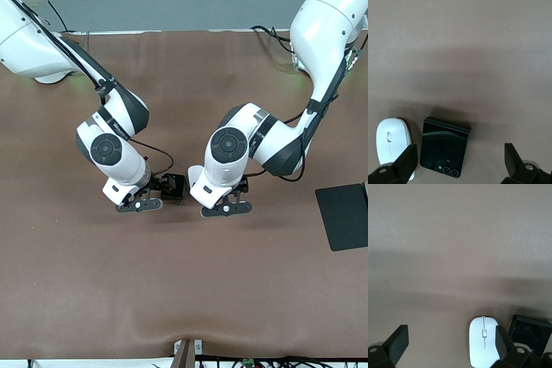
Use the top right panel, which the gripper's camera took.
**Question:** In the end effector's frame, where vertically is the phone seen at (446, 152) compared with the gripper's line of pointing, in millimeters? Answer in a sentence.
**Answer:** The vertical component of the phone seen at (446, 152)'s offset from the gripper axis, in the wrist image, is 35 millimeters down.

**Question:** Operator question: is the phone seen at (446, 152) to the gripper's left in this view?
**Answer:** Yes.

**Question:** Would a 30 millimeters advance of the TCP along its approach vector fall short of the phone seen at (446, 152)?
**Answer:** Yes.

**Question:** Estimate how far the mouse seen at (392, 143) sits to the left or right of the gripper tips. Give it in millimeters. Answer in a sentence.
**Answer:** The left/right gap between the gripper fingers and the mouse seen at (392, 143) measures 109 millimeters left.

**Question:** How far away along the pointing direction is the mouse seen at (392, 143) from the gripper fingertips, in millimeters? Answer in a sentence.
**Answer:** The remaining forward travel before the fingers are even with the mouse seen at (392, 143) is 61 millimeters.

